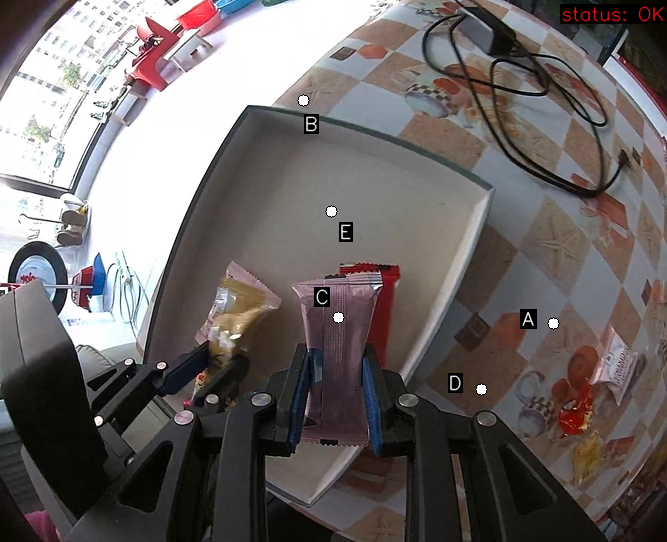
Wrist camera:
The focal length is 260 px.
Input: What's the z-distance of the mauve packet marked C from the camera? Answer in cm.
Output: 11.2 cm
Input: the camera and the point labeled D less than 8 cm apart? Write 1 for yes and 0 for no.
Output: 0
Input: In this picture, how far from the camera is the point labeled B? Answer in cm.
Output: 22.6 cm
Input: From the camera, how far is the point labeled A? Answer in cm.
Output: 17.4 cm
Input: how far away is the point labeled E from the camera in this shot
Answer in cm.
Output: 21.4 cm
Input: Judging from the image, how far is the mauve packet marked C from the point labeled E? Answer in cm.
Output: 12.8 cm
